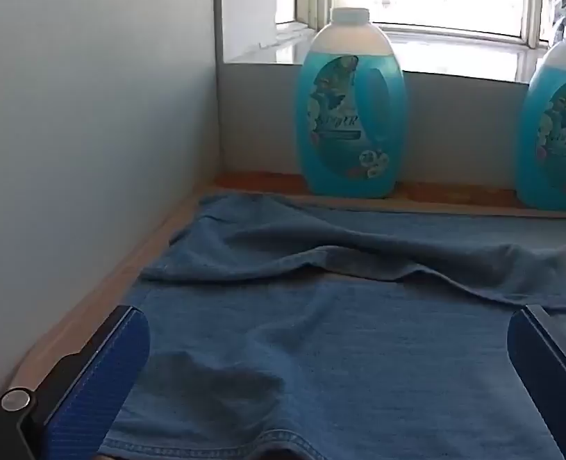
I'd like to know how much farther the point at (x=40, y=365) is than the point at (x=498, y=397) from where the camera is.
5.9 cm
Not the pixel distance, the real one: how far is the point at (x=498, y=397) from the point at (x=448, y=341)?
7.1 cm
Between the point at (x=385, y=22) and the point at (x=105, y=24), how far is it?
108.2 cm
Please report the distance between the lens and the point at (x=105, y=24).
38.6 cm
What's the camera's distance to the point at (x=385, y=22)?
122.9 cm
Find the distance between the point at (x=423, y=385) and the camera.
29.3 cm
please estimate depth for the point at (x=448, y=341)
32.9 cm
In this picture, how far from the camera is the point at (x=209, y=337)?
36.3 cm
